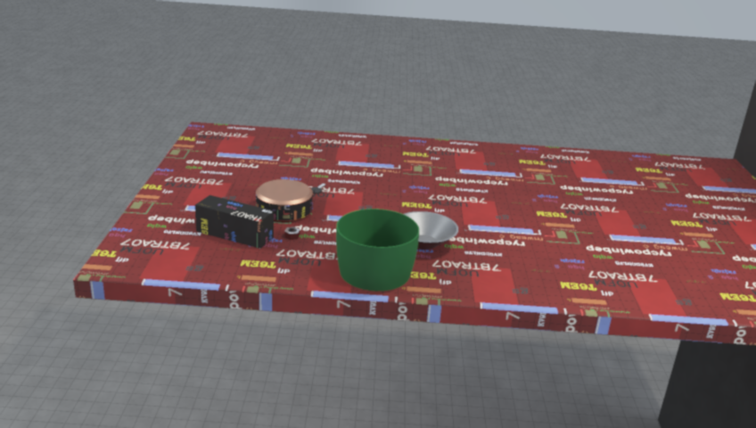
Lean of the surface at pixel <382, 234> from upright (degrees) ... 6
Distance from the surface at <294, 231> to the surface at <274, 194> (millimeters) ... 73
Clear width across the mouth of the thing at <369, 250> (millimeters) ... 104
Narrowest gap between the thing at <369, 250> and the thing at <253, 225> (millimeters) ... 110
